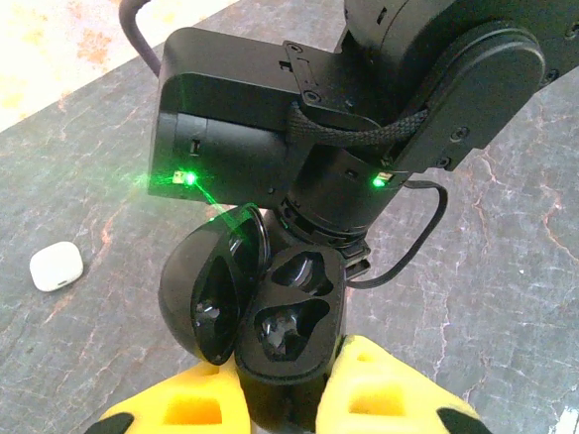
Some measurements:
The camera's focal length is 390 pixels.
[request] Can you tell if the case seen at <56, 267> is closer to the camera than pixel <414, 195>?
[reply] Yes.
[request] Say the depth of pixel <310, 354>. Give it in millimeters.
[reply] 76 mm.
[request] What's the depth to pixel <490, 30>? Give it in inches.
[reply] 4.7 in.
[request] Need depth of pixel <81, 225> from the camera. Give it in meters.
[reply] 0.417 m.
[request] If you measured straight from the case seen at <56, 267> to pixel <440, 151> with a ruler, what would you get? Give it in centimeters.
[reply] 36.0 cm.
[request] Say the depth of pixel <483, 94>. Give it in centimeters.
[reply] 12.7 cm.
